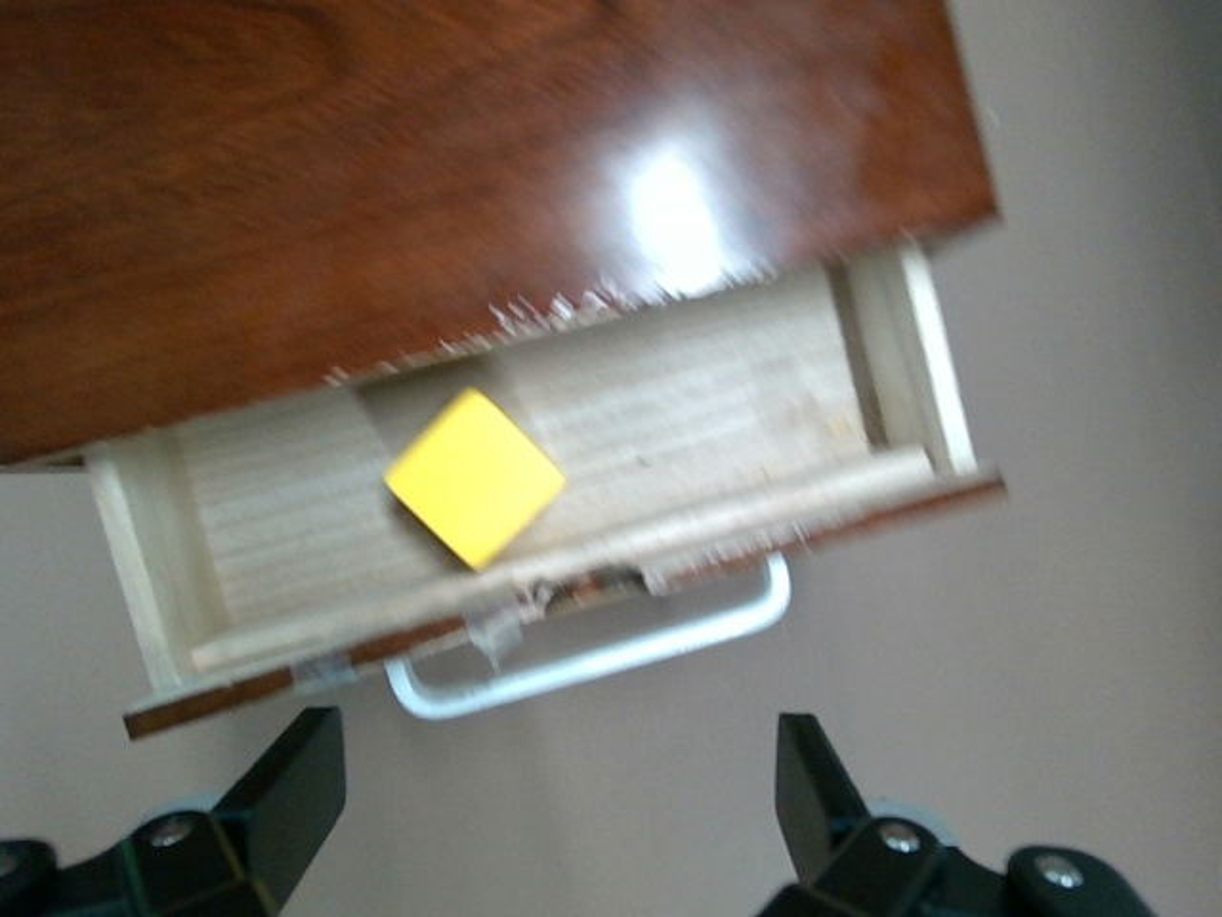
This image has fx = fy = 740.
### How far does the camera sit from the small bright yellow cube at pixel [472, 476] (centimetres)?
27.7 centimetres.

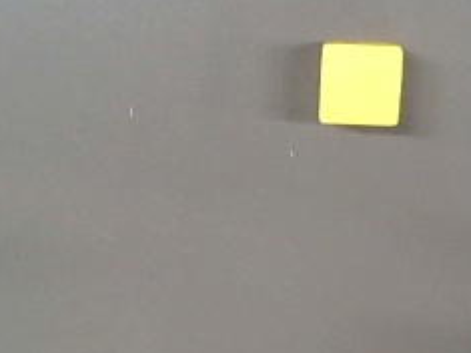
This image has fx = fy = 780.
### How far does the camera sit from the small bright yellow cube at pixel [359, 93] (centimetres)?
48.3 centimetres.

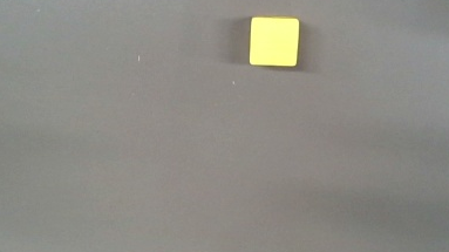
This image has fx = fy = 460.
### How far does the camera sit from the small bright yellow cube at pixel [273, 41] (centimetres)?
47.8 centimetres.

